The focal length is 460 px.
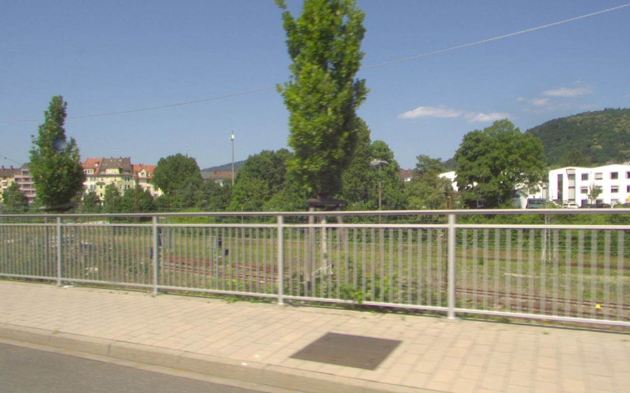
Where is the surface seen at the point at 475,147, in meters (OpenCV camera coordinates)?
(28.12, -8.20, 78.31)

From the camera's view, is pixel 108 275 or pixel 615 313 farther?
pixel 615 313

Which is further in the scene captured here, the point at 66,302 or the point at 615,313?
the point at 615,313

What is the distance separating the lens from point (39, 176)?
11.0m

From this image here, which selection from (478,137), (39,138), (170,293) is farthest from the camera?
(478,137)

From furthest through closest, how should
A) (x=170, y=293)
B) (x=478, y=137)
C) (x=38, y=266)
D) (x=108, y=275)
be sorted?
(x=478, y=137)
(x=38, y=266)
(x=108, y=275)
(x=170, y=293)

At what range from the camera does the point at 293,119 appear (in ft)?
23.7

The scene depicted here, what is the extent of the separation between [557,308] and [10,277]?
37.1m

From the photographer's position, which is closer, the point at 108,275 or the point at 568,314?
the point at 108,275

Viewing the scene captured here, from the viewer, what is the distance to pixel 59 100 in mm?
11223

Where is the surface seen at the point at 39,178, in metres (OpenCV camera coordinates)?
(-6.33, -0.39, 11.00)

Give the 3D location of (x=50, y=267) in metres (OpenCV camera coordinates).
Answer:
(-5.49, 1.42, 9.86)

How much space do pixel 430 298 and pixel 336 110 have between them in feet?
119

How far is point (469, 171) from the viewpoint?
77.1 m

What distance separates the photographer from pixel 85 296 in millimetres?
7605

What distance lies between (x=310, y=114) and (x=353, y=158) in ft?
3.84

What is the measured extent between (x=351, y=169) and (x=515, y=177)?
73.8 meters

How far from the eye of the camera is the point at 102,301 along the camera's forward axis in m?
7.13

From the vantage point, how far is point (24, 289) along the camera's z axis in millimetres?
8399

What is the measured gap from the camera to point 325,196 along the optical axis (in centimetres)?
780

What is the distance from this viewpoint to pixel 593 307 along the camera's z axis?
118ft

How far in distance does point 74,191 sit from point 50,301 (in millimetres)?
4630

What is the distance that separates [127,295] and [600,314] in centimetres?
3692
